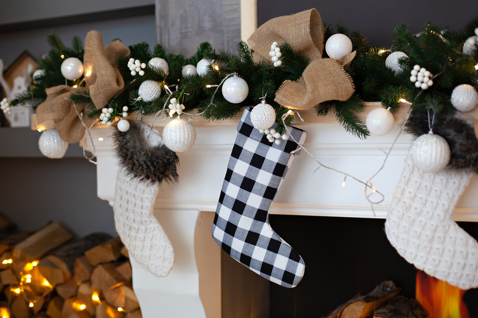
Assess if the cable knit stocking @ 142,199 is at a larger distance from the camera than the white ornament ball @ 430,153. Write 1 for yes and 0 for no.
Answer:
1
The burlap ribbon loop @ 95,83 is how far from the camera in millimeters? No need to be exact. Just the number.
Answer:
1045
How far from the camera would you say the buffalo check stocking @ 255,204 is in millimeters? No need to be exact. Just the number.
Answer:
978
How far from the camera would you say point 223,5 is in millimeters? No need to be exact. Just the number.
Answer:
1276
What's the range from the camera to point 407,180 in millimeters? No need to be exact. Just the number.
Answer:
895
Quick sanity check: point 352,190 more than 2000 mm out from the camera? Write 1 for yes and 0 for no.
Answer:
0
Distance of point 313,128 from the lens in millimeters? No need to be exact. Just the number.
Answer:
1007
